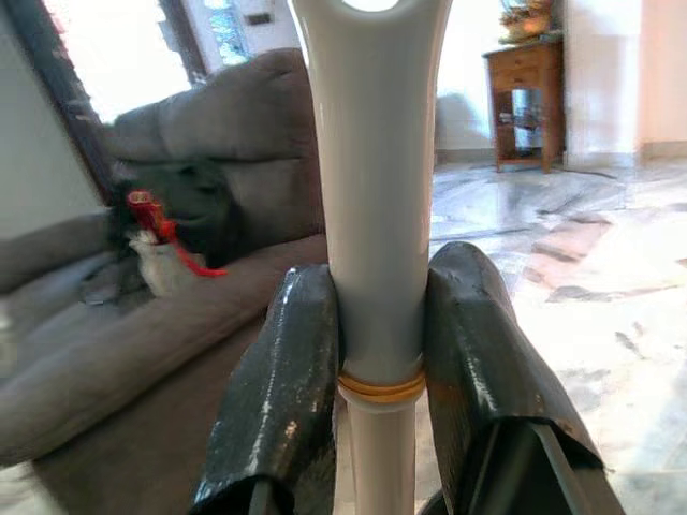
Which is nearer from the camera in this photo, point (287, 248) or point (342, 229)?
point (342, 229)

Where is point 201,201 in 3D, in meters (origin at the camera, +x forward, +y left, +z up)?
(0.924, 0.303, 0.117)

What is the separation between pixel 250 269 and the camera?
865 mm

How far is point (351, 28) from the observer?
6.2 cm

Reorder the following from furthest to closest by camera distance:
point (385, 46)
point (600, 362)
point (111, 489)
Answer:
point (600, 362)
point (111, 489)
point (385, 46)

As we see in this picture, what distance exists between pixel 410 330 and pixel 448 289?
0.013 m

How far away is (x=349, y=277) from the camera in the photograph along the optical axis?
0.085 m

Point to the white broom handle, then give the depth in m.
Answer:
(373, 192), 0.076 m

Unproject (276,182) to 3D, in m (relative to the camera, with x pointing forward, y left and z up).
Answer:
(0.895, 0.139, 0.150)

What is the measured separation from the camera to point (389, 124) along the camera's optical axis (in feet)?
0.232

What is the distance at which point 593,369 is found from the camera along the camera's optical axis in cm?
110.0

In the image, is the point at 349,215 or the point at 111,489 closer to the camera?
the point at 349,215

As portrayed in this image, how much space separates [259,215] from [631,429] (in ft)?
2.990

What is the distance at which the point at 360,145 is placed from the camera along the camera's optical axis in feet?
0.238

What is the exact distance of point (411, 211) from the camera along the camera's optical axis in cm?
7.9

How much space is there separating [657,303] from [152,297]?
54.58 inches

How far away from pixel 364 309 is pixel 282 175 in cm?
83.3

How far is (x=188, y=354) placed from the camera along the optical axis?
0.800 metres
